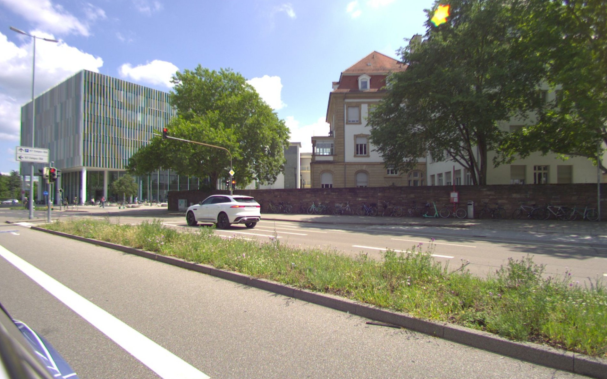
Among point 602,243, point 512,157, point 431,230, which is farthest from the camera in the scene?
point 512,157

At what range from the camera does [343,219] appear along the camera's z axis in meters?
23.6

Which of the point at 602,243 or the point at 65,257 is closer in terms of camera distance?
the point at 65,257

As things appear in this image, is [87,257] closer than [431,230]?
Yes

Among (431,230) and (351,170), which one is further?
(351,170)

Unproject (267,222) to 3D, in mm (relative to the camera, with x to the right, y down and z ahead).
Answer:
(-2514, 2285, 22482)

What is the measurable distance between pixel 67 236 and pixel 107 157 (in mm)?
68500

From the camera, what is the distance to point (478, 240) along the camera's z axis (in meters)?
12.8

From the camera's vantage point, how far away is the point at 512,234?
15557mm

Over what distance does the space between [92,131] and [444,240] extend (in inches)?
2979

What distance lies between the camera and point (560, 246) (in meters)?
11.4

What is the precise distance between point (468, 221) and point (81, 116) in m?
75.0

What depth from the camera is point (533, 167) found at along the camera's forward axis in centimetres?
2856

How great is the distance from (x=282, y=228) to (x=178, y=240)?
959cm

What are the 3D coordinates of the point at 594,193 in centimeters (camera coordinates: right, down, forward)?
(1714, 24, 1916)

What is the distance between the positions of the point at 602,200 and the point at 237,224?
20833mm

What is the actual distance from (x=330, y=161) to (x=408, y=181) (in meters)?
10.7

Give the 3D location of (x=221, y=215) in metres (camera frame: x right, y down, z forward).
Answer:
(-3.94, 1.21, 15.36)

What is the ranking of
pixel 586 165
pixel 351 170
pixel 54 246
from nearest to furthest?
pixel 54 246 → pixel 586 165 → pixel 351 170

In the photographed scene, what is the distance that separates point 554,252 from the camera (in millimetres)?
9681

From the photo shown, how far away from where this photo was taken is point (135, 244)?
8488mm

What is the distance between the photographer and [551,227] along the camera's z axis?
16.4 metres

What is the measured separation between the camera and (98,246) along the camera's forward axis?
29.9 feet
